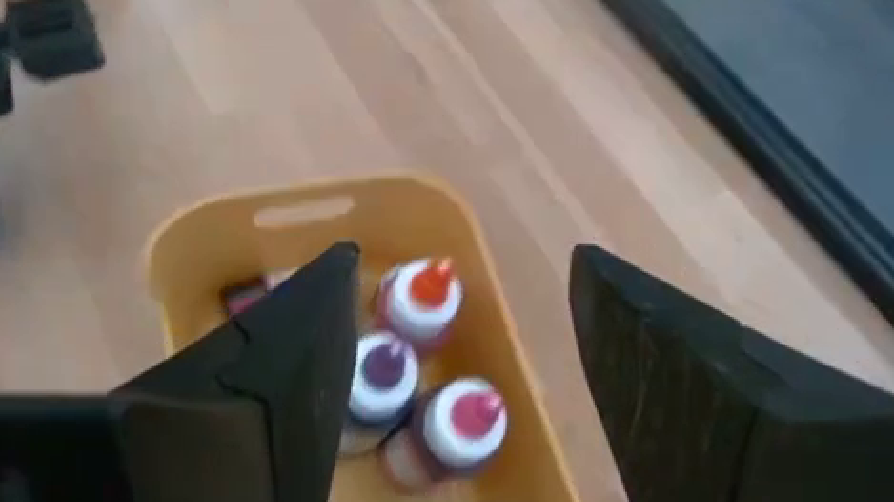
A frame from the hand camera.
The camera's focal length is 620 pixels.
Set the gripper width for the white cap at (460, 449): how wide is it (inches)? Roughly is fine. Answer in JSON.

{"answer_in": 1}

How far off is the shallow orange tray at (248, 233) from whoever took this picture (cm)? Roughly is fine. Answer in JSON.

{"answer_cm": 28}

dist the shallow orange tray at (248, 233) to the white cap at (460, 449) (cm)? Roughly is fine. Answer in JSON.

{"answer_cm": 13}

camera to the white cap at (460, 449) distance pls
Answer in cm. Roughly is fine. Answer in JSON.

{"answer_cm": 21}

